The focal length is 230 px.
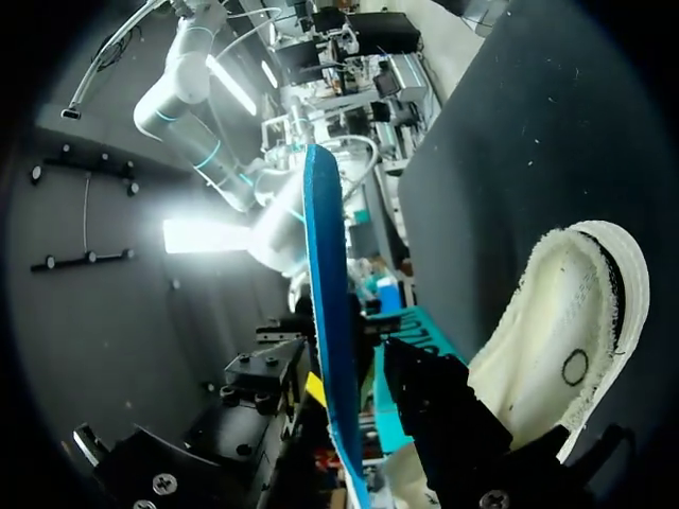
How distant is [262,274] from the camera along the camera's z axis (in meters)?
4.574

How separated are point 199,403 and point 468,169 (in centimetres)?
360.5

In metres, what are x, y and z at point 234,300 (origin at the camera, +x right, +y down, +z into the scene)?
(-1.945, 0.704, 3.571)

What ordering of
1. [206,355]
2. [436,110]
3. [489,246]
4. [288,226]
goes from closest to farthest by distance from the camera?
[489,246] → [288,226] → [436,110] → [206,355]

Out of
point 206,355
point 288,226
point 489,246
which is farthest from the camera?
point 206,355

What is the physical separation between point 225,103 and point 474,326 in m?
5.219

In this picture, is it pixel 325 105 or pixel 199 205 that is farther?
pixel 199 205

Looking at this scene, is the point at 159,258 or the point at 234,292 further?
the point at 234,292

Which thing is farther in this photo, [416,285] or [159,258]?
[159,258]

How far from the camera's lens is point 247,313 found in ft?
12.680

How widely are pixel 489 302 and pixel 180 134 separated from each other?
2.046ft

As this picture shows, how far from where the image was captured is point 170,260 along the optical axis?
228.5cm

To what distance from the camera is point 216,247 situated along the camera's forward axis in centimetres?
221.2

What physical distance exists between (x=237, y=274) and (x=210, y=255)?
0.742 m

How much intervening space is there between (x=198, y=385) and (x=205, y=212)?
8.484 ft

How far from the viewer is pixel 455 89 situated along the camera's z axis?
0.163 metres

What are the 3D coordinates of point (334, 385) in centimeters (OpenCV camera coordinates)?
(-0.4, 4.9, 7.9)

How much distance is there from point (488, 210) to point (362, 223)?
7.021ft

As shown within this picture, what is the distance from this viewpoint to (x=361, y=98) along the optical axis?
5.479 feet

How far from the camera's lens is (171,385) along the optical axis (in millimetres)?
1837

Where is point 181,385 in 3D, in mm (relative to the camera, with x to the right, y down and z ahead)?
(-2143, 1636, 2007)

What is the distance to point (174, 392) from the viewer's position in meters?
1.837

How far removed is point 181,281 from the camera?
245.6 cm
